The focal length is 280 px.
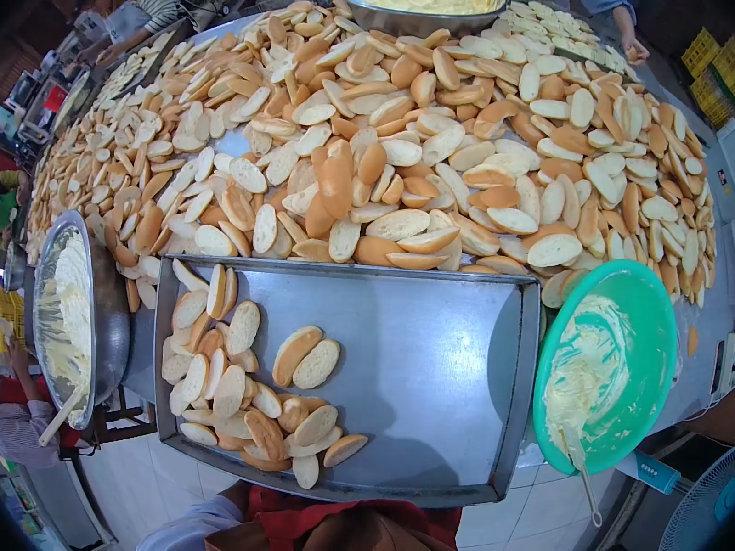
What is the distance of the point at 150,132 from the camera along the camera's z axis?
1.443 ft

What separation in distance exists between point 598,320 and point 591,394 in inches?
5.05

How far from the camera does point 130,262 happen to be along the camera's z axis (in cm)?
42.5

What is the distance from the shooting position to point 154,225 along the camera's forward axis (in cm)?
42.9

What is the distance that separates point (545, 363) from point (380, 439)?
0.265 metres

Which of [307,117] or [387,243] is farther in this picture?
[307,117]

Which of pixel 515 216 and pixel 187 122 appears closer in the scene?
pixel 515 216

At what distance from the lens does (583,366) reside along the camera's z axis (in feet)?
1.135

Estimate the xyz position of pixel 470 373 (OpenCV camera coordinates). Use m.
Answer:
(0.153, 0.147, 0.386)

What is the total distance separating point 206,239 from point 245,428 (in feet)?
1.016

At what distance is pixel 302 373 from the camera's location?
395 mm

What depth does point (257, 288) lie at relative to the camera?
1.404ft

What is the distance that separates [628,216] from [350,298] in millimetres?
493

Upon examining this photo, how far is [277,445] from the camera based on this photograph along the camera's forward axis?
35.3 cm

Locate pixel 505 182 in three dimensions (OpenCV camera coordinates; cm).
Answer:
(22.1, -14.8, 39.8)

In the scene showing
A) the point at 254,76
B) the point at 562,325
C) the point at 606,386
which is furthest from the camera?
the point at 254,76

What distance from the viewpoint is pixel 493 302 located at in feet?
1.312

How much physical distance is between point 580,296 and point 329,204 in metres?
0.338

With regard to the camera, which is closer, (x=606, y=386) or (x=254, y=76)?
(x=606, y=386)

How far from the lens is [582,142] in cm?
33.9

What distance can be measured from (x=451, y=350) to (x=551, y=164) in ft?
1.134

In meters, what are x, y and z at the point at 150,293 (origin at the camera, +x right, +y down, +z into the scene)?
(-0.432, 0.039, 0.440)

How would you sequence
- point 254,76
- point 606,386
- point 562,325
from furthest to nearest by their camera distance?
point 254,76 → point 606,386 → point 562,325
